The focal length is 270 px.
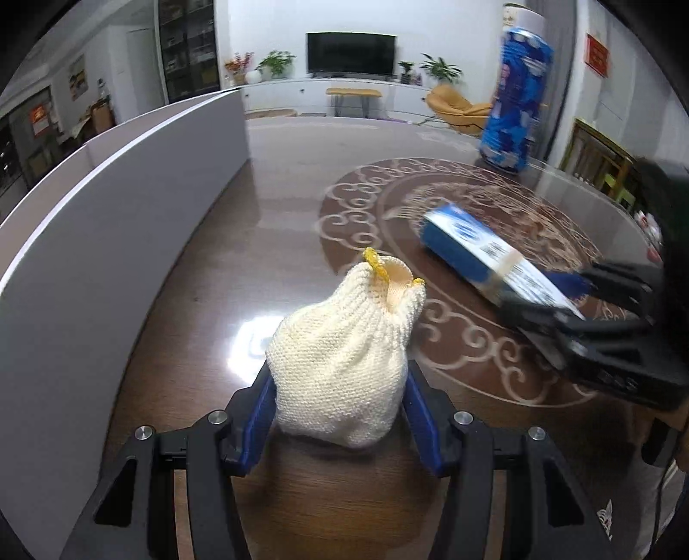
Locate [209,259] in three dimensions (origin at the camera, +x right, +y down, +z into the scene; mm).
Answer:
(-101, -26, 192)

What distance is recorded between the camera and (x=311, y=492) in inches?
3.89

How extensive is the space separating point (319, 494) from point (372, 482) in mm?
26

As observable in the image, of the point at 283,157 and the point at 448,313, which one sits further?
the point at 283,157

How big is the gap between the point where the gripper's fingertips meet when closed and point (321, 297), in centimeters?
5.2

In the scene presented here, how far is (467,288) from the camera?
0.582 ft

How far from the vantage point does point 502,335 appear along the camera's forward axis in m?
0.152

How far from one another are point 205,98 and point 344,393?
33.0 centimetres

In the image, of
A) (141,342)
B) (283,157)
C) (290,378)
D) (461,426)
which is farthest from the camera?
(283,157)

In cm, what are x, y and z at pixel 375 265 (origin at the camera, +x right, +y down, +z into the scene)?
(2.0, -1.5, 13.7)

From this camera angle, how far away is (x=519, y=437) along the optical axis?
0.064 metres

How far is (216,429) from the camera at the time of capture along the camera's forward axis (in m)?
0.069

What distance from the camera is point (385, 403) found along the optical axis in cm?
9.8

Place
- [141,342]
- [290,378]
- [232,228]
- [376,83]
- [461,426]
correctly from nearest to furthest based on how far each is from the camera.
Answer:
[461,426] → [290,378] → [141,342] → [232,228] → [376,83]

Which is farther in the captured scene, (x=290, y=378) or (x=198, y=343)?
(x=198, y=343)

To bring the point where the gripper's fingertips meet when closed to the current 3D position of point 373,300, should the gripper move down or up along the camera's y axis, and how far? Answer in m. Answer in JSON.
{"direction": "up", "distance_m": 0.031}

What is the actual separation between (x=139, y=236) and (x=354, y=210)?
0.181m

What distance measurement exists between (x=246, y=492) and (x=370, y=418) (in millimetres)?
75

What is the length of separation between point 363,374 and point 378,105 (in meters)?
2.679

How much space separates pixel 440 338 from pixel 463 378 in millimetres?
29

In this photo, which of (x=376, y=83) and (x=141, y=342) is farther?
(x=376, y=83)

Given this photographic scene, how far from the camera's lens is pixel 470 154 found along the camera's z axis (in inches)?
14.18

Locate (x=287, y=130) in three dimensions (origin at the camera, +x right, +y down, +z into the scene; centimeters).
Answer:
(-8.7, -28.8, 39.9)

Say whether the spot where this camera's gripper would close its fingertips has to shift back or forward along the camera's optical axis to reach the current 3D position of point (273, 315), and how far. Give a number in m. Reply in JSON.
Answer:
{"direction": "forward", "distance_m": 0.032}

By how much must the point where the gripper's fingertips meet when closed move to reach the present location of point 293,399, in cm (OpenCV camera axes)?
(-1.7, 0.8, -3.2)

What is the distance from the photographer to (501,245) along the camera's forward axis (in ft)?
0.544

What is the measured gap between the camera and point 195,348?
144mm
